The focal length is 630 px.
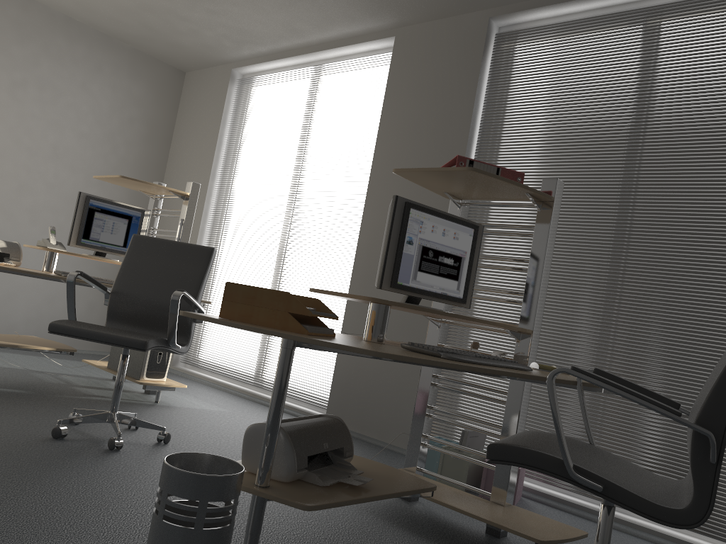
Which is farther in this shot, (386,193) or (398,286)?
(386,193)

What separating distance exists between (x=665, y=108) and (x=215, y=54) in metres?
4.08

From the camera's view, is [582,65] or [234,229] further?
[234,229]

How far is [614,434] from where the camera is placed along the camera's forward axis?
130 inches

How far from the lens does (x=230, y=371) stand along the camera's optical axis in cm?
552

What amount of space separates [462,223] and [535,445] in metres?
1.15

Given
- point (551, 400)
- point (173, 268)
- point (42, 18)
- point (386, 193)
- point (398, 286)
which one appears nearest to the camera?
point (551, 400)

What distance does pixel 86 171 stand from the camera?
5874 millimetres

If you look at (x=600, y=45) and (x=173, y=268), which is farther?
(x=600, y=45)

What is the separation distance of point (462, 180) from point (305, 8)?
2.70 meters

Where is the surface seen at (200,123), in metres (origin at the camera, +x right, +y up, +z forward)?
(-1.60, 1.47, 6.21)

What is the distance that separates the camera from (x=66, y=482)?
93.4 inches

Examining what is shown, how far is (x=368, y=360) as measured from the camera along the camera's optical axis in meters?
4.35

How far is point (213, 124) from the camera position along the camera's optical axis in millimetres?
6065

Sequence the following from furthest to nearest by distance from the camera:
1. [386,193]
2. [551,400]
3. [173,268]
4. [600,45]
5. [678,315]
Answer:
1. [386,193]
2. [600,45]
3. [173,268]
4. [678,315]
5. [551,400]

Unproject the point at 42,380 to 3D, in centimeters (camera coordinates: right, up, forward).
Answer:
(-219, -74, 430)

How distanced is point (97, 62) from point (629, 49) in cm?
464

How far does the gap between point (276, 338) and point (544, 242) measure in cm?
301

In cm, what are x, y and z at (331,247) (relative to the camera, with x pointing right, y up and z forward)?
(-25, 20, 502)

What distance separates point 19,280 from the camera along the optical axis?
18.1 ft

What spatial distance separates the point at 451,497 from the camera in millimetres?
2631

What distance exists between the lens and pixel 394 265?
97.2 inches

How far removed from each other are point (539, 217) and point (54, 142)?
15.2ft
